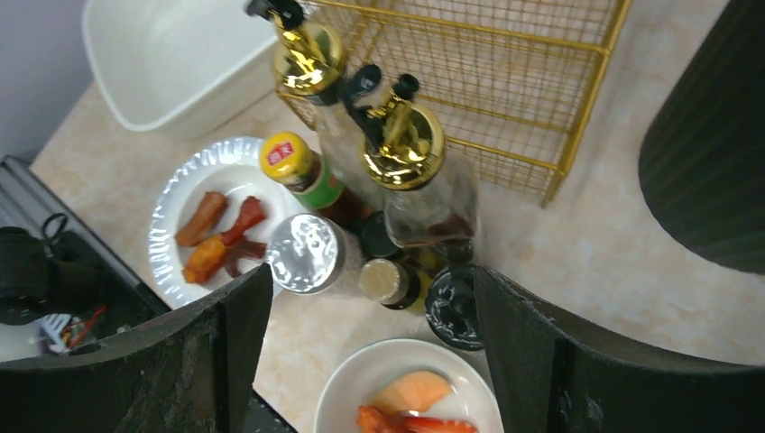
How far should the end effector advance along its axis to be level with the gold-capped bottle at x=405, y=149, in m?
0.033
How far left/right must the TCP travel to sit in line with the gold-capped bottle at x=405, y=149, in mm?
13 right
